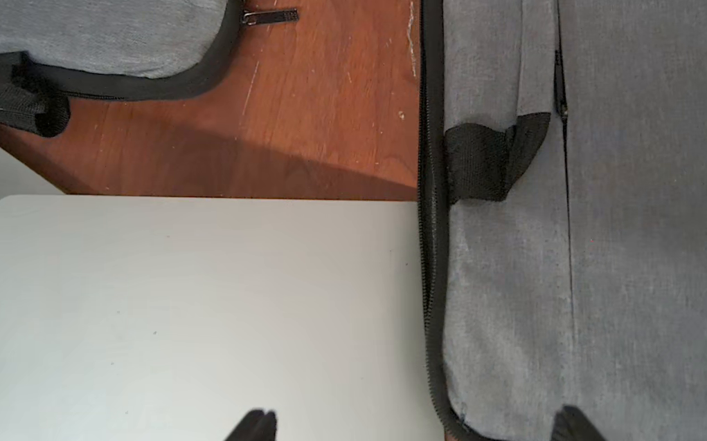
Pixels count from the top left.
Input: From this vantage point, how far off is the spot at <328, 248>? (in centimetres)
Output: approximately 28.2 centimetres
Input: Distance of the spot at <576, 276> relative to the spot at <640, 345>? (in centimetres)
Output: approximately 4.0 centimetres
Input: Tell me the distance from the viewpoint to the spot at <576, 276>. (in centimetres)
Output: approximately 21.3 centimetres
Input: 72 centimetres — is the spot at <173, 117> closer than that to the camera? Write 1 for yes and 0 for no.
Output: 1
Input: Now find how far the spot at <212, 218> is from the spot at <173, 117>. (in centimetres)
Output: approximately 7.7 centimetres
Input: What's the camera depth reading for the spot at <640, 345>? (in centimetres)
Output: approximately 20.3 centimetres
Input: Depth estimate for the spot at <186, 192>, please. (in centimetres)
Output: approximately 31.9 centimetres
